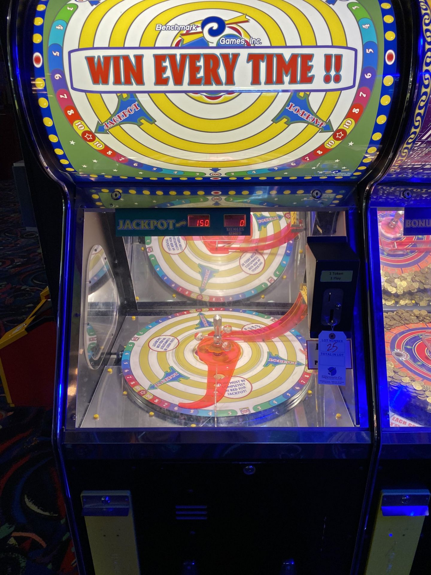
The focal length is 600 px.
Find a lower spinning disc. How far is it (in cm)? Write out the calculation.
Position in the image: (186, 373)
Opposite edges: (122, 361), (309, 373)
Span in the image = sqrt((309 - 122)**2 + (373 - 361)**2) = 187 px
Actual span ~ 41.2 cm
Distance from the camera = focal length * actual span / span in the image = 600 * 41.2 / 187 = 132.2 cm
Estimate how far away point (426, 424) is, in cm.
119.1
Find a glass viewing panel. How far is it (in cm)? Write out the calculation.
Position in the image: (212, 333)
Opposite edges: (71, 365), (359, 337)
Span in the image = sqrt((359 - 71)**2 + (365 - 337)**2) = 289 px
Actual span ~ 66.7 cm
Distance from the camera = focal length * actual span / span in the image = 600 * 66.7 / 289 = 138.5 cm
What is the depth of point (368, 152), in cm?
109.9
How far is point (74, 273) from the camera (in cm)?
120.7
